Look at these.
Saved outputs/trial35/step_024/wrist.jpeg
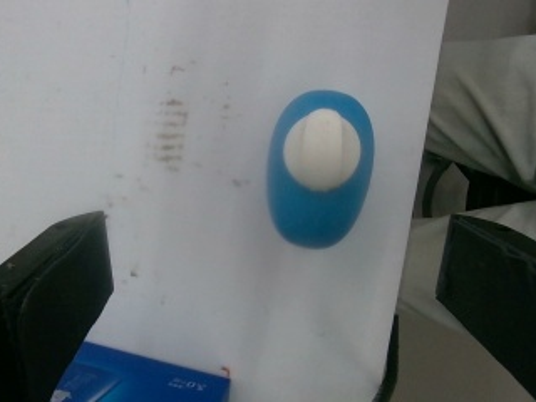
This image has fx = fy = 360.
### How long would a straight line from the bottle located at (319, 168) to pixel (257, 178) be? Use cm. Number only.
19.9

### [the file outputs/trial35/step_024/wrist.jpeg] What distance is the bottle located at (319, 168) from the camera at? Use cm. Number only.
15.8

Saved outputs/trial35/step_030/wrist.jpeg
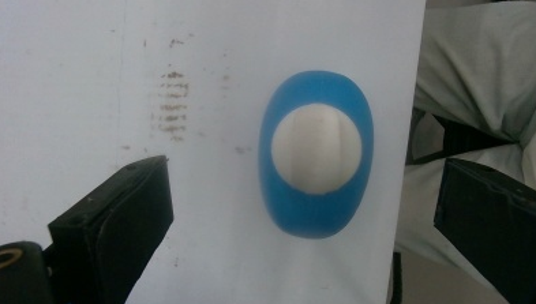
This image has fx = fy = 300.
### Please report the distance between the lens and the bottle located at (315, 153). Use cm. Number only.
10.2

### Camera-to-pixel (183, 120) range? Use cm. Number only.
31.3

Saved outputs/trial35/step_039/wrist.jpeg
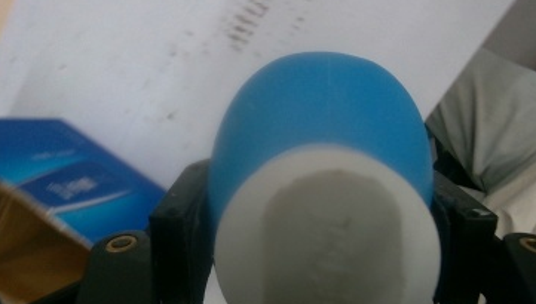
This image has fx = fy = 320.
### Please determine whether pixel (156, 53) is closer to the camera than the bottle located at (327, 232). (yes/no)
No.

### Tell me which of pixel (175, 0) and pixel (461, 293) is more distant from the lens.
pixel (175, 0)

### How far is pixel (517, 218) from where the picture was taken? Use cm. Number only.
41.8

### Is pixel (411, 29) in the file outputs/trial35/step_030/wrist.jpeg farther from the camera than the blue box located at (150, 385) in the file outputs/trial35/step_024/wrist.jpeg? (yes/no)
No.

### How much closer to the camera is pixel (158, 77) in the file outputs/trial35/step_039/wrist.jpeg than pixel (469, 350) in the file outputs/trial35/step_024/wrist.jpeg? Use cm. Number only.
56.1

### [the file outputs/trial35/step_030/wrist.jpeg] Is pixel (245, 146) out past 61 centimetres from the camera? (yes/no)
No.

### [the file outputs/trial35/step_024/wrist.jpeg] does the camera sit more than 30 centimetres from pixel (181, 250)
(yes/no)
Yes.

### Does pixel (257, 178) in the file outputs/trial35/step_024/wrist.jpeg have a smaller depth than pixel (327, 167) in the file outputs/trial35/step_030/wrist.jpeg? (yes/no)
No.

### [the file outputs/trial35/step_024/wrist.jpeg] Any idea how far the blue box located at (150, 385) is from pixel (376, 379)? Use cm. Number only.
21.0

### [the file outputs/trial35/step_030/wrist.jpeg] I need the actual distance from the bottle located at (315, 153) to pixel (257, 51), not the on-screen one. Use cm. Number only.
22.1

